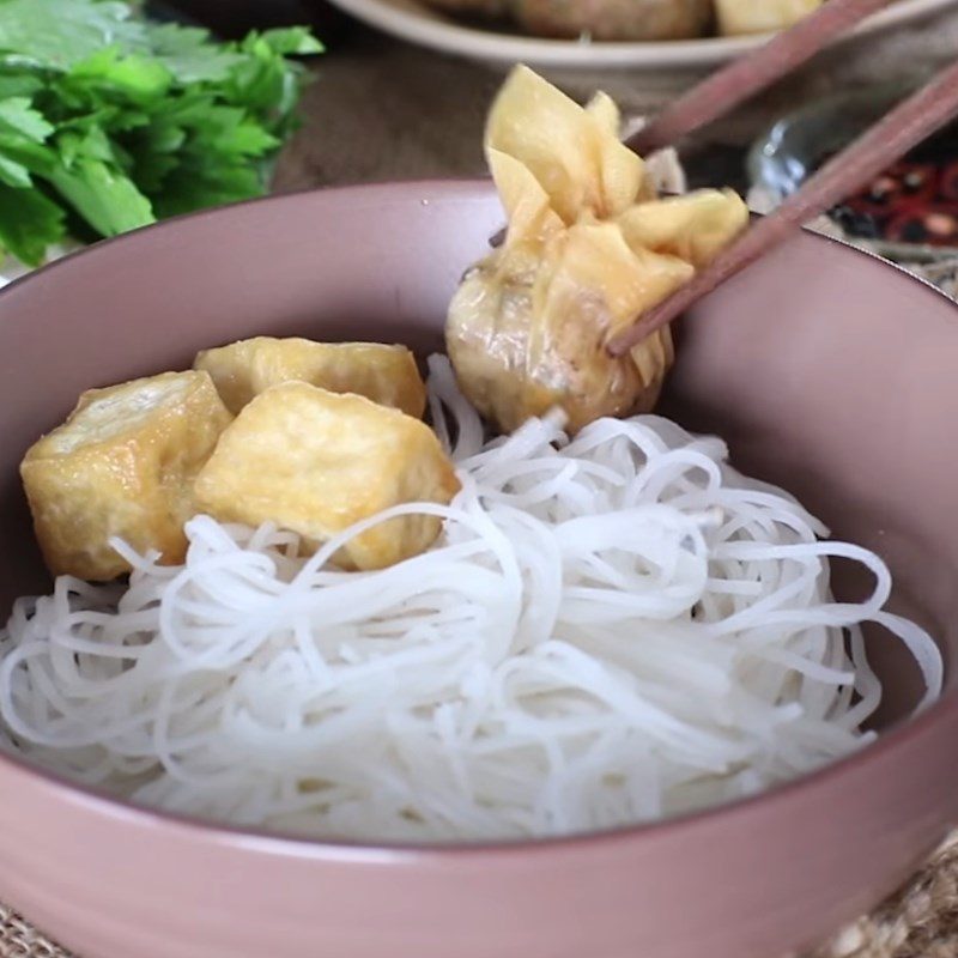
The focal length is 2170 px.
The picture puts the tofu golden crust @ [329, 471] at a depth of 348 mm.
